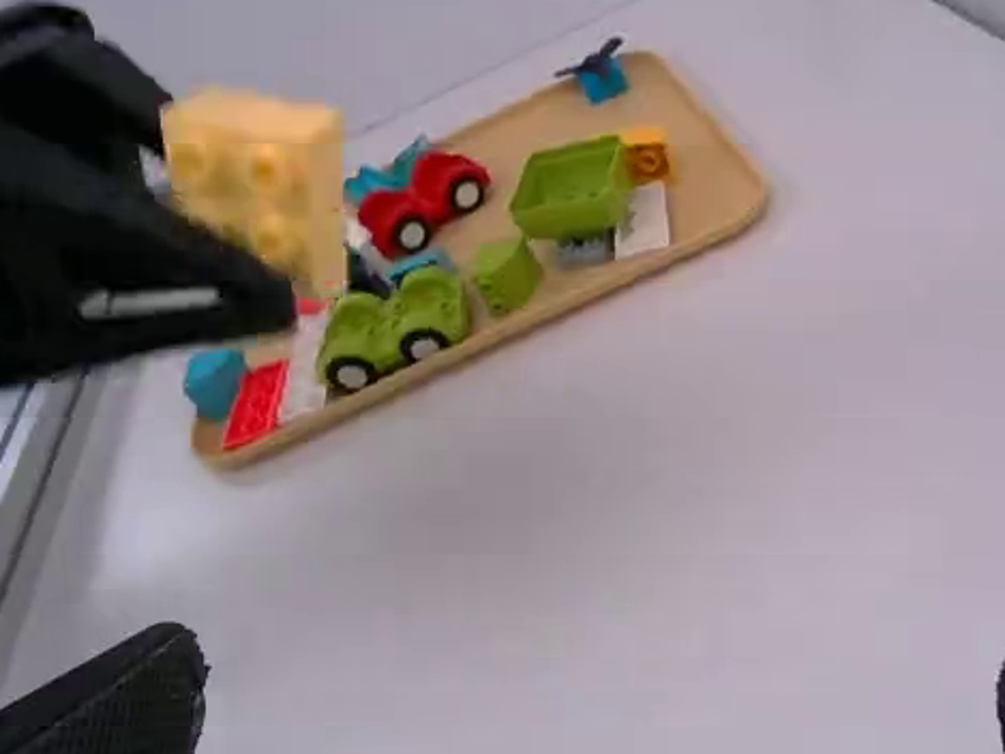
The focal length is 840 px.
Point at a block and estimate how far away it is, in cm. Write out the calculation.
Pixel: (253, 161)
Endpoints: (173, 195), (340, 192)
Size in pixels = sqrt((340 - 173)^2 + (195 - 192)^2) = 167 px
Actual size ≈ 3.5 cm
Distance = focal length * actual size / size in pixels = 840 * 3.5 / 167 = 17.6 cm
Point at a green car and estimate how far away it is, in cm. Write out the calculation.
Pixel: (378, 337)
Endpoints: (318, 359), (464, 288)
Size in pixels = sqrt((464 - 318)^2 + (359 - 288)^2) = 162 px
Actual size ≈ 9.4 cm
Distance = focal length * actual size / size in pixels = 840 * 9.4 / 162 = 48.7 cm
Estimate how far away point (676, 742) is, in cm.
29.7
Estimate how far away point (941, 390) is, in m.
0.36
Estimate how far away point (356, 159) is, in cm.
74.7
